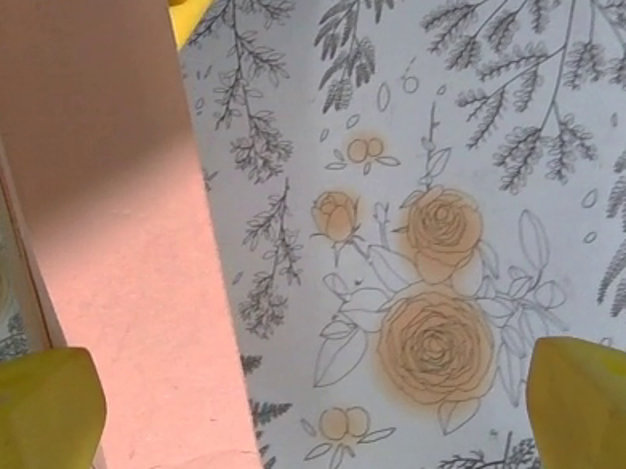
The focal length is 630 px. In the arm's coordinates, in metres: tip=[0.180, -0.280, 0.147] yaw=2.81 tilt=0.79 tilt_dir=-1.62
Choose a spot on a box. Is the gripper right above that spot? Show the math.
Box: pixel (84, 180)
Where the gripper would land: (411, 355)
Gap right in the picture: about -0.047 m
Gap up in the picture: about 0.036 m
Picture right, in the arm's axes = (cos(yaw), sin(yaw)) = (cos(2.81), sin(2.81)) = (-0.946, 0.326)
Picture up, in the arm's axes = (-sin(yaw), cos(yaw)) = (-0.326, -0.946)
Move = gap right * picture right + gap up * picture up = -0.047 * (-0.946, 0.326) + 0.036 * (-0.326, -0.946) = (0.033, -0.049) m
Target = tip + move = (0.180, -0.280) + (0.033, -0.049) = (0.213, -0.329) m
Length of the move = sqrt(0.033^2 + (-0.049)^2) = 0.059 m
Lined up (within 0.02 m)? 0.059 >= 0.02, so no
